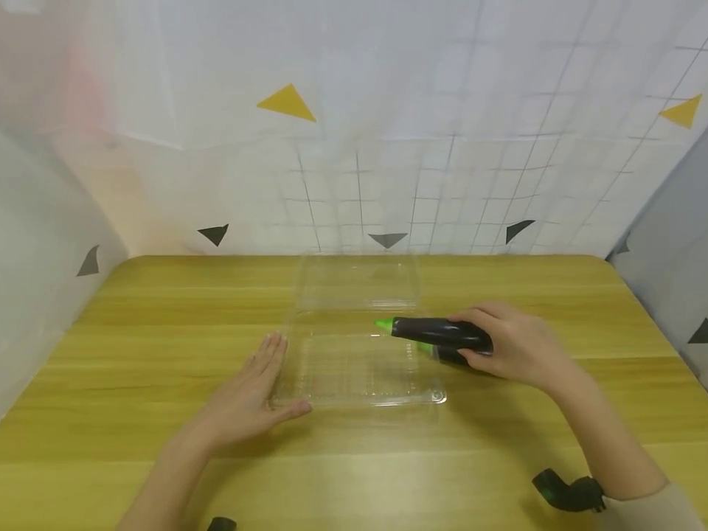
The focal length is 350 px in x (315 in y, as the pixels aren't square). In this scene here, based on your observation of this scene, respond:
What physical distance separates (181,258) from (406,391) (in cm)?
53.6

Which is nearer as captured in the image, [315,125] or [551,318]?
[315,125]

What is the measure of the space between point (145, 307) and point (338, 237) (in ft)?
1.180

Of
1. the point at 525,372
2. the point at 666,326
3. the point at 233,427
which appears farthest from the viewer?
the point at 666,326

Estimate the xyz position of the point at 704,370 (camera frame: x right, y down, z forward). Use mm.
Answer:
(552, 184, 499)

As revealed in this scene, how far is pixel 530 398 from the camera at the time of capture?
48.6 cm

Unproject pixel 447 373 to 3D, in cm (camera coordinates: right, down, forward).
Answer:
(14.3, 18.1, 52.1)

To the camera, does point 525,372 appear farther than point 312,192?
No

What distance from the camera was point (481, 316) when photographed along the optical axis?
0.385 m

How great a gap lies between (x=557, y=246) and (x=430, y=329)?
1.443 ft

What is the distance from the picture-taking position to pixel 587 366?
0.540 m

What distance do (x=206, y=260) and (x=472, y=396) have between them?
0.582 metres

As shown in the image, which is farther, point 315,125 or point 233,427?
point 315,125

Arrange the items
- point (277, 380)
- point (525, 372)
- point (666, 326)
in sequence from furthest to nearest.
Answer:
point (666, 326) > point (277, 380) > point (525, 372)

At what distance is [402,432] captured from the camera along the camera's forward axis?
46.6 cm

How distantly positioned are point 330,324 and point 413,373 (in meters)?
0.165

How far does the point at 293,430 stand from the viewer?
0.475 meters

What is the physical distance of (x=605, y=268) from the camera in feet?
2.307

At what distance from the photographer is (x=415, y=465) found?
433mm

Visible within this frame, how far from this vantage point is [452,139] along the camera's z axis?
51.7 cm

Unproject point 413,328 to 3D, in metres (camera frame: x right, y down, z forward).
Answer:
(0.076, 0.088, 0.441)

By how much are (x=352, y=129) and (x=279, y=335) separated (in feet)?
1.130

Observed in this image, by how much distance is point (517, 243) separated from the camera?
2.318 feet
